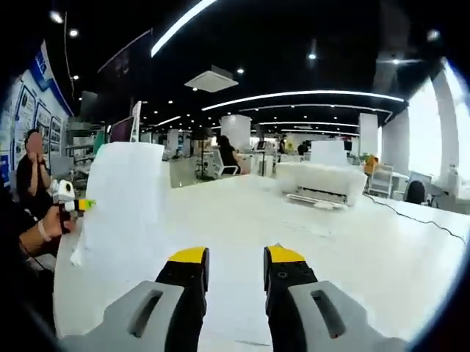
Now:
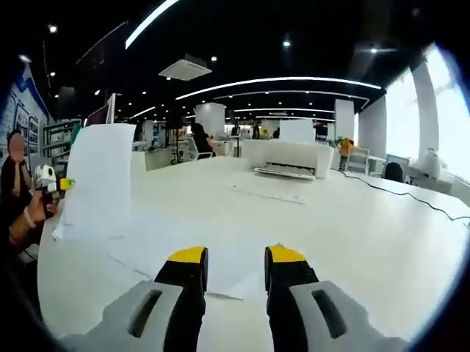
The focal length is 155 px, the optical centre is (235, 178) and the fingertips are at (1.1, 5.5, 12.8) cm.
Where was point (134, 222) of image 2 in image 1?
[154, 245]
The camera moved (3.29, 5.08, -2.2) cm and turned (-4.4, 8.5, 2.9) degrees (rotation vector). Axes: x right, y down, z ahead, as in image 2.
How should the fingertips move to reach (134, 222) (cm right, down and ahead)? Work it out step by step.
Match in image 1: (154, 245)
Lens distortion: too large to triangulate
Depth: about 26.5 cm
Right of the camera: about -21.4 cm
Down from the camera: about 9.4 cm
From the fingertips = (right, down, depth) - fingertips = (-21.4, 9.4, 26.5) - (1.1, 5.5, 12.8) = (-22.5, 3.9, 13.7) cm
Would closing now pinch that exact spot? no
